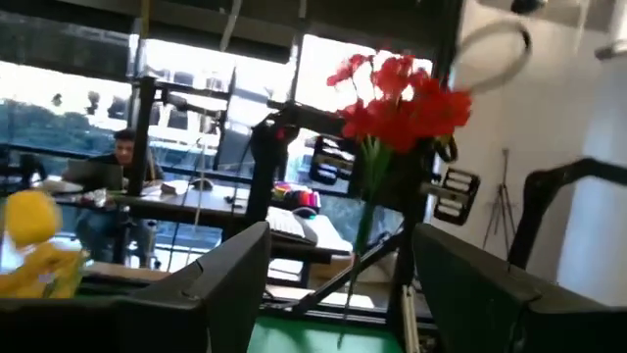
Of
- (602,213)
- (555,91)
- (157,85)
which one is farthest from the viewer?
(555,91)

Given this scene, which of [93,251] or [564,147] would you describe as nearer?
[93,251]

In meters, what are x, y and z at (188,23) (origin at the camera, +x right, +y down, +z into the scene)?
(-1.217, -1.490, 2.999)

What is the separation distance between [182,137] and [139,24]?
1151 millimetres

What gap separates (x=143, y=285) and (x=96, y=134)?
9.958 feet

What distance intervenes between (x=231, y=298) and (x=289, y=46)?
3413 mm

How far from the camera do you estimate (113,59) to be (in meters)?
3.00

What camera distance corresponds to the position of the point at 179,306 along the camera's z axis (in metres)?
0.05

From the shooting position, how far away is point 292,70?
10.596 ft

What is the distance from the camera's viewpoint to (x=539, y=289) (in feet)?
0.20

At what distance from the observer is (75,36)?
2.93 meters

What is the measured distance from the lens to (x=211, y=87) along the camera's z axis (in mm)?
3149

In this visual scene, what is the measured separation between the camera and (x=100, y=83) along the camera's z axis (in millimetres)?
3036

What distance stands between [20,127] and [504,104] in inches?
185.20

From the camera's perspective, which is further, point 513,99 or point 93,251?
point 513,99

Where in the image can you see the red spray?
(404, 119)

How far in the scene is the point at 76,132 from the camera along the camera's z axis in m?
3.06

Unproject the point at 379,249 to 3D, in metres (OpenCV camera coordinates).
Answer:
(0.139, 0.154, 0.700)
